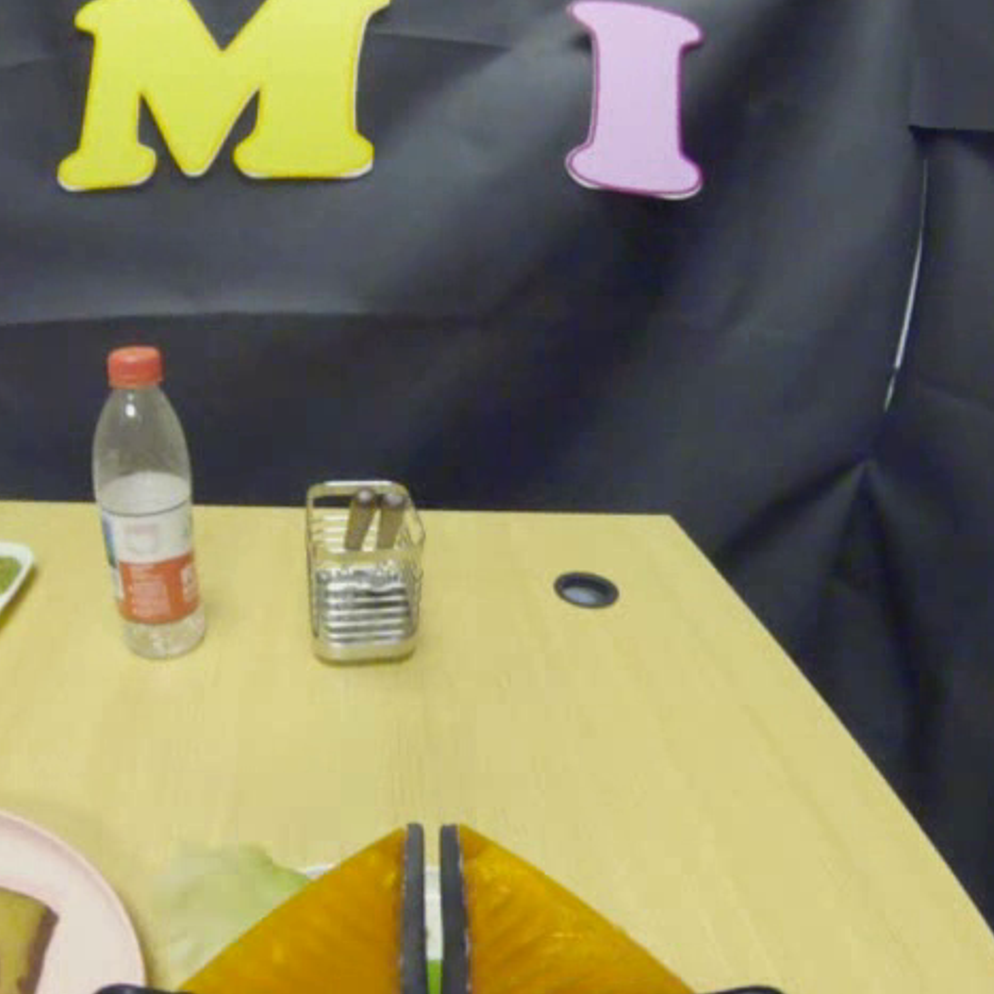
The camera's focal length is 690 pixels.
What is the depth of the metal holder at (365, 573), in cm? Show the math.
Physical size ≈ 7.4 cm
Opposite edges: (309, 572), (420, 572)
Size in the image = 420 - 309 = 111 px
Depth = focal length * physical size / size in the image = 690 * 7.4 / 111 = 46.0 cm
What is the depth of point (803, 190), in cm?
67.9
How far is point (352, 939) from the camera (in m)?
0.092
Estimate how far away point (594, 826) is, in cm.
34.4
